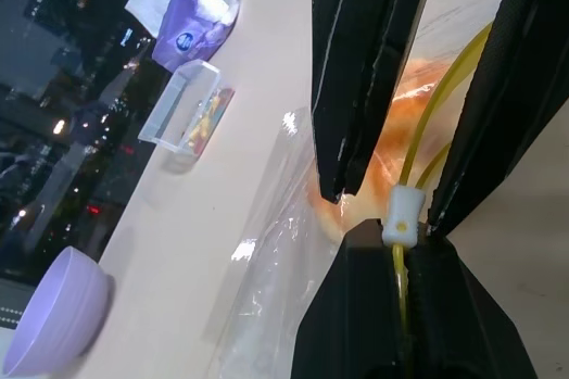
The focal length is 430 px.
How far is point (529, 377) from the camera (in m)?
0.061
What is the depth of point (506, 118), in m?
0.071
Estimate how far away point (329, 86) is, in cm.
7.4
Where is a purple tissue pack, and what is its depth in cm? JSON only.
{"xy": [201, 13], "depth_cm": 57.2}
